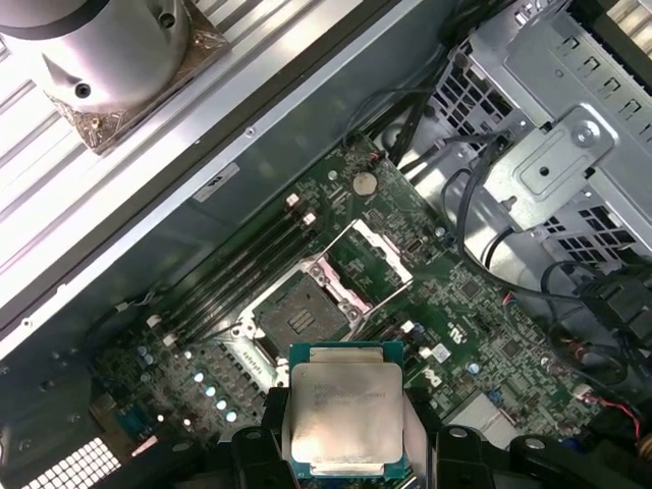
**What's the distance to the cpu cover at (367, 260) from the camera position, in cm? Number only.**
33.5

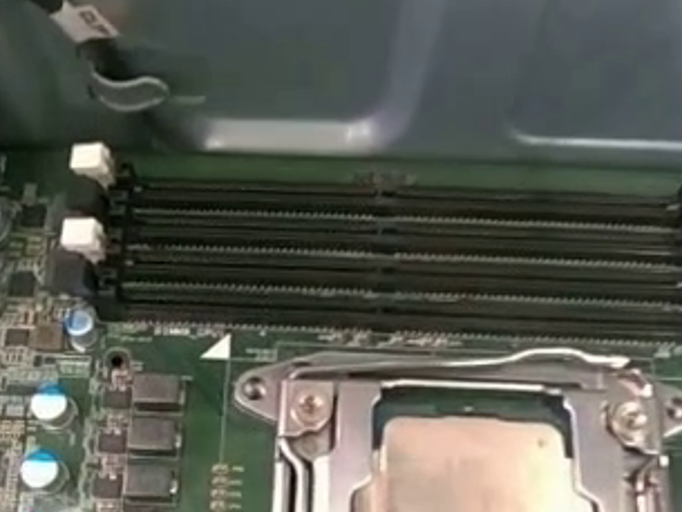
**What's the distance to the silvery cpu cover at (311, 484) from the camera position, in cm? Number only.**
18.4

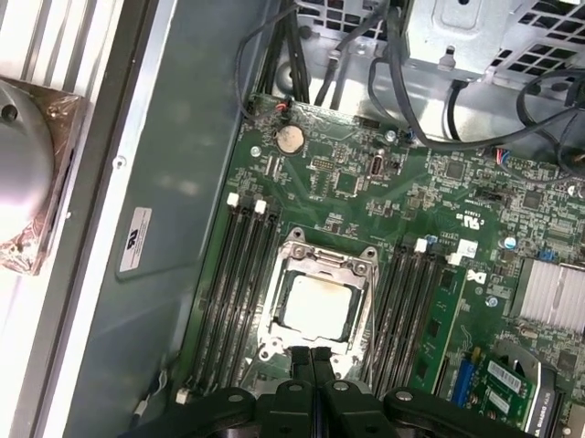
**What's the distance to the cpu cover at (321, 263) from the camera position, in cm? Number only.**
26.4

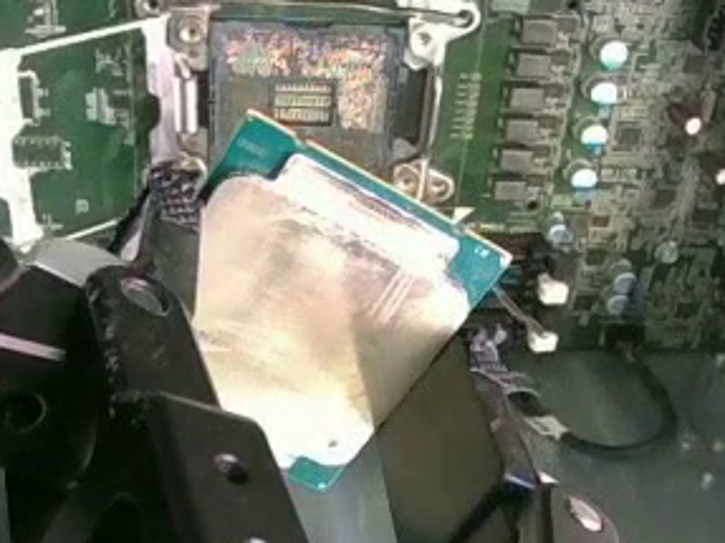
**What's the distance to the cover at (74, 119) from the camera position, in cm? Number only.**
31.8

